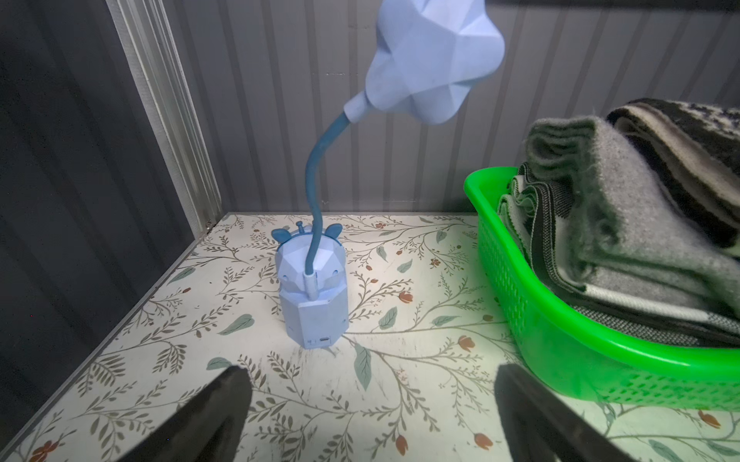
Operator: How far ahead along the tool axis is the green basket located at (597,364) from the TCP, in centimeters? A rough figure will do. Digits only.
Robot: 5
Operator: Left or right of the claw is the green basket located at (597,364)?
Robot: right
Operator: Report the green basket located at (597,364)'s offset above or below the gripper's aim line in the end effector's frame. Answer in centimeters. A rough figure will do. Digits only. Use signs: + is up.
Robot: -6
